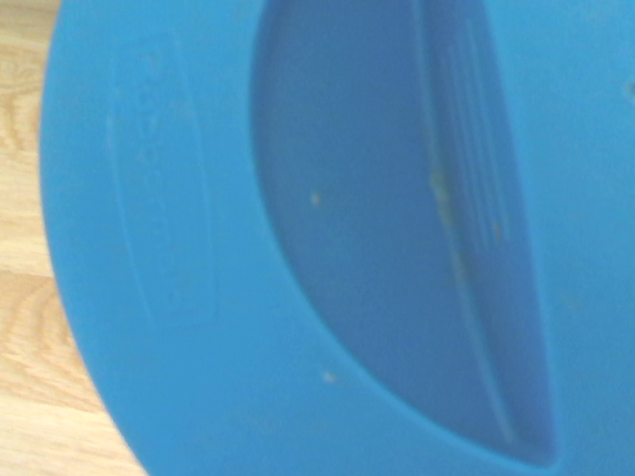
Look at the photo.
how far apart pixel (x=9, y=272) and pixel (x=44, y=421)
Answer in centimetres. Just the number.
6.3
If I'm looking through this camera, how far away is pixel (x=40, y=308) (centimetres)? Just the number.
32.9
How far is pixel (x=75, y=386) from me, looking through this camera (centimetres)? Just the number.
32.6
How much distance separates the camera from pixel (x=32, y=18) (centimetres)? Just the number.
34.5
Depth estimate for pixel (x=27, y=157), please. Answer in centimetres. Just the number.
33.7
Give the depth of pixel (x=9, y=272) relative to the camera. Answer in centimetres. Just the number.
33.1
